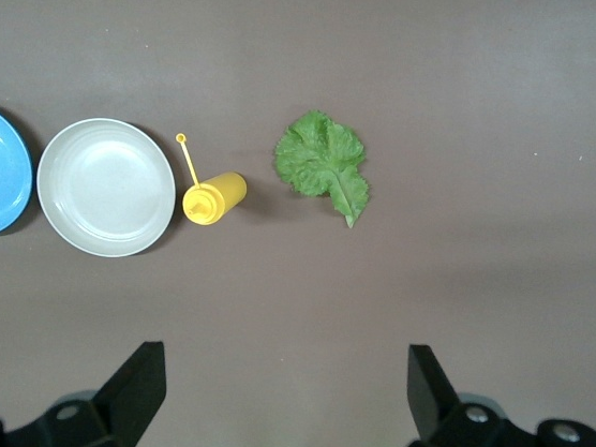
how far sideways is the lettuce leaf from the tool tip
1.6 cm to the right
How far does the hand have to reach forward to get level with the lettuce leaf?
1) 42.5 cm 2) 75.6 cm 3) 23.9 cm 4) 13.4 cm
1)
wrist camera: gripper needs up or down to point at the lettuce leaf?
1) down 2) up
2)
